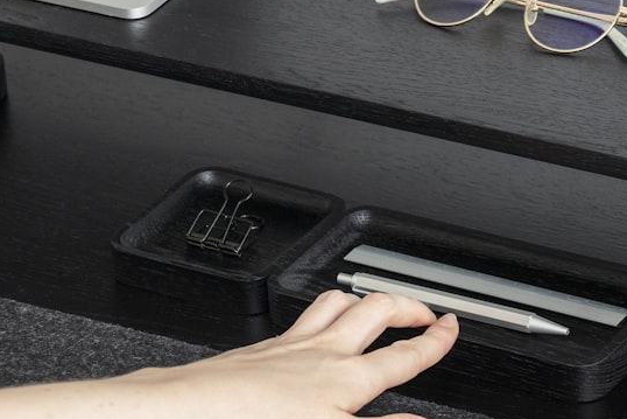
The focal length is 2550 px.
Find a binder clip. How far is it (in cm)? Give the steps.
Position in the image: (225, 222)
Edges: (203, 248), (252, 186)
Apparent size = √((252 − 203)² + (248 − 186)²) = 79 px
Physical size ≈ 4.5 cm
Distance = focal length × physical size ÷ apparent size = 2550 × 4.5 ÷ 79 = 145.3 cm
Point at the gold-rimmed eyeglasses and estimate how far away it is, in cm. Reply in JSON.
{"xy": [543, 1], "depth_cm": 145.4}
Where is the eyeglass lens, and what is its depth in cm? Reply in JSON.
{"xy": [572, 11], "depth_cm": 144.3}
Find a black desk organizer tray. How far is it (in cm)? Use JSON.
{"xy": [493, 343], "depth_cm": 134.4}
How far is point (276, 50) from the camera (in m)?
1.421
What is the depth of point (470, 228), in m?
1.465
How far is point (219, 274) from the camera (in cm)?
140.1
